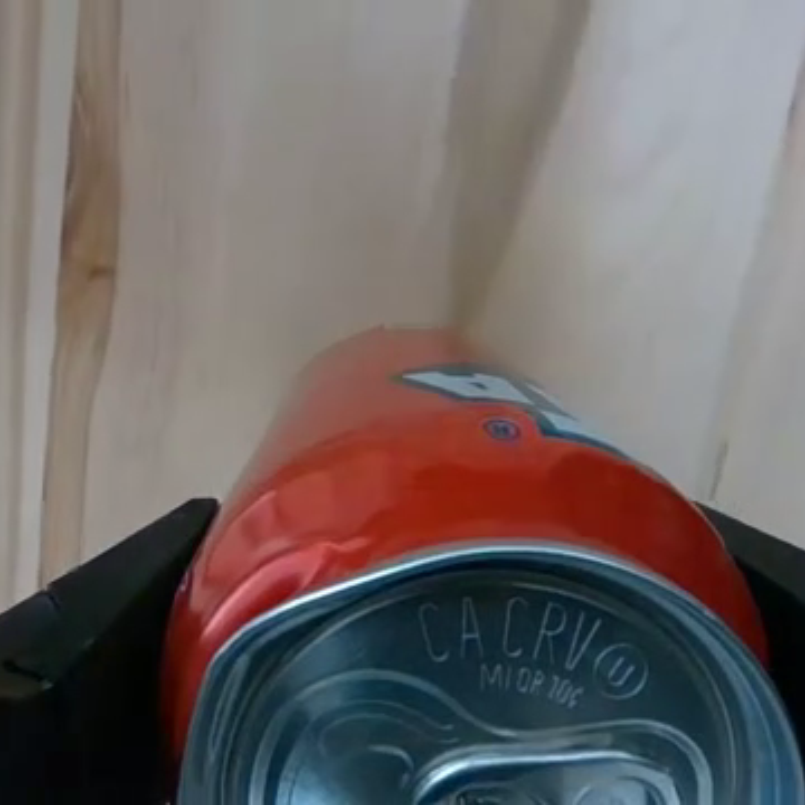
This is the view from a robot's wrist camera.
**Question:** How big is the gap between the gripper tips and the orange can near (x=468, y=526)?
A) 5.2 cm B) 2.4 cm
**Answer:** A

